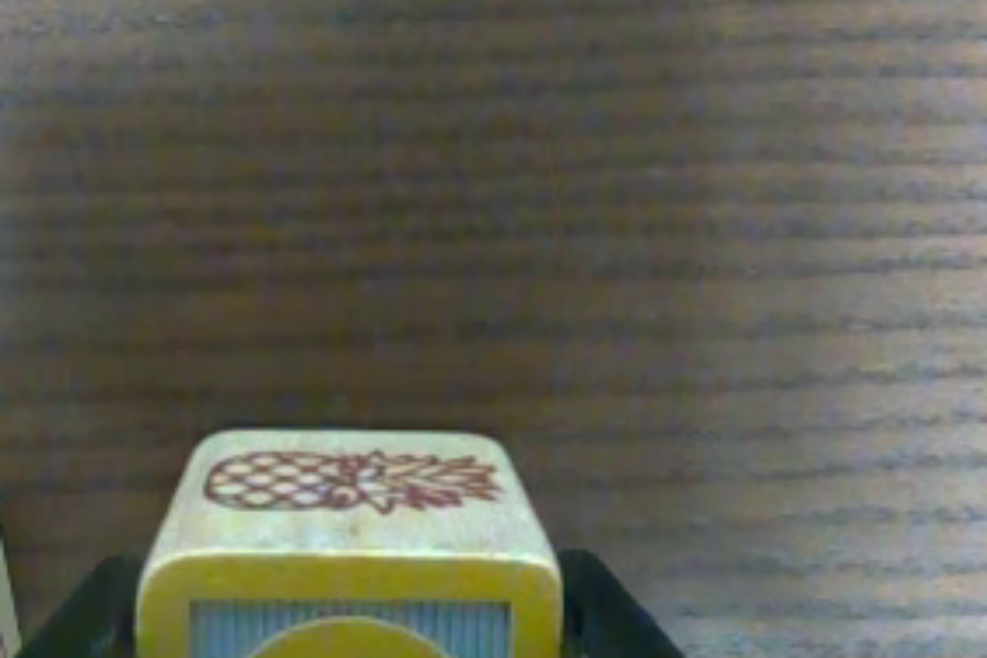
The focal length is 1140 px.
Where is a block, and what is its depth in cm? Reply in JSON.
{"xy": [344, 628], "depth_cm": 7.8}
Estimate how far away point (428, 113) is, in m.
0.109
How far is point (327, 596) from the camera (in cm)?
7.8
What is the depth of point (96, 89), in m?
0.109
